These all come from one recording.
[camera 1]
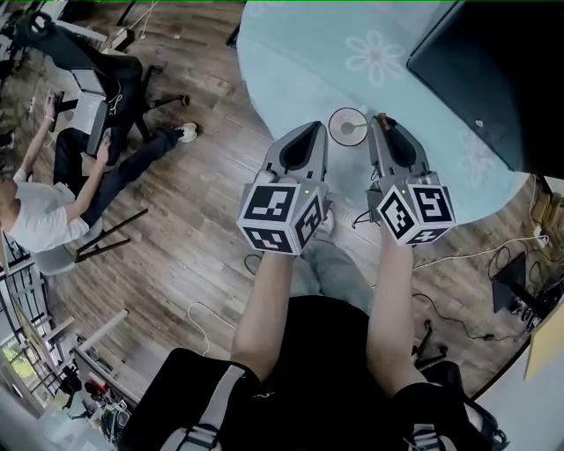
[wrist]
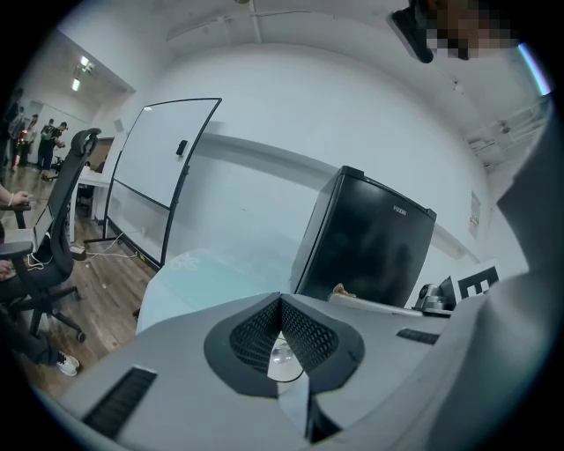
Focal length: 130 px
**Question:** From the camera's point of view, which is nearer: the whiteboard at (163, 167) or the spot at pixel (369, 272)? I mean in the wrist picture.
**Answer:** spot at pixel (369, 272)

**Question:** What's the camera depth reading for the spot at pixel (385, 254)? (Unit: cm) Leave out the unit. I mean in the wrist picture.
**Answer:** 32.7

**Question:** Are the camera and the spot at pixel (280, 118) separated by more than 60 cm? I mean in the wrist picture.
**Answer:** yep

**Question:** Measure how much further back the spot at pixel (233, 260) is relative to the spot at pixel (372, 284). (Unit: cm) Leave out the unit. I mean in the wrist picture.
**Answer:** 28.7

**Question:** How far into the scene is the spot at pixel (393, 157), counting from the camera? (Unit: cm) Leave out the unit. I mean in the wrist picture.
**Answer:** 78.4

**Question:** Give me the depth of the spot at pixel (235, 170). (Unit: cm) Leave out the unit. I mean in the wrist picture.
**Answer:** 99.3

